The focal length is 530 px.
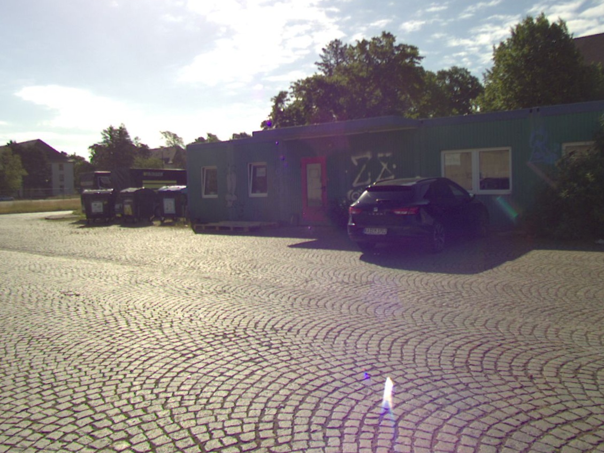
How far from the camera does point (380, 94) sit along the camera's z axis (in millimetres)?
44671

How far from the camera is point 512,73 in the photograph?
120 feet

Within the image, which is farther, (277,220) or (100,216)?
(100,216)

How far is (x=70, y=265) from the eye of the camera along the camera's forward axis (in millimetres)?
11032

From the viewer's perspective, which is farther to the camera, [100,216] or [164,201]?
[100,216]

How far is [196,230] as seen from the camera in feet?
58.1

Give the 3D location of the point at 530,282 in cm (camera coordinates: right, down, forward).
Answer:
(316, 75, 753)

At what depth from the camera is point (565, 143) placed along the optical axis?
12602 millimetres

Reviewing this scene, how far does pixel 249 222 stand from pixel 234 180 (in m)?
1.64

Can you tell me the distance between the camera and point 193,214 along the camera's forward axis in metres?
20.5

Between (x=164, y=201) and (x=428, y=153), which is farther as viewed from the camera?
(x=164, y=201)

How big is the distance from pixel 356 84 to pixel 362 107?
1885mm

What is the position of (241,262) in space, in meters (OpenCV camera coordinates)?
(-1.20, 0.68, 10.59)

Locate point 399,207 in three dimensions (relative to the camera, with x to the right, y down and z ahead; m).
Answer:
(1.78, -0.34, 9.86)

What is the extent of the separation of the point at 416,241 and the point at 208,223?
11566 millimetres

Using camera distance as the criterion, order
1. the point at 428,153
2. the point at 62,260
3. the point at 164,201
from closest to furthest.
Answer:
the point at 62,260 < the point at 428,153 < the point at 164,201

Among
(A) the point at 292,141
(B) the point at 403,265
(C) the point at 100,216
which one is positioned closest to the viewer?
(B) the point at 403,265

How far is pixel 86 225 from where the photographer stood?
23.3 m

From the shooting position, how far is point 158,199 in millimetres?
21598

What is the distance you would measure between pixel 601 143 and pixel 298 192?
8.80 m

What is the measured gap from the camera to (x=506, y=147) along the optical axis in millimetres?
13363

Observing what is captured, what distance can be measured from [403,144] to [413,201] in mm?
5453

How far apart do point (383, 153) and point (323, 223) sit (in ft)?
9.84
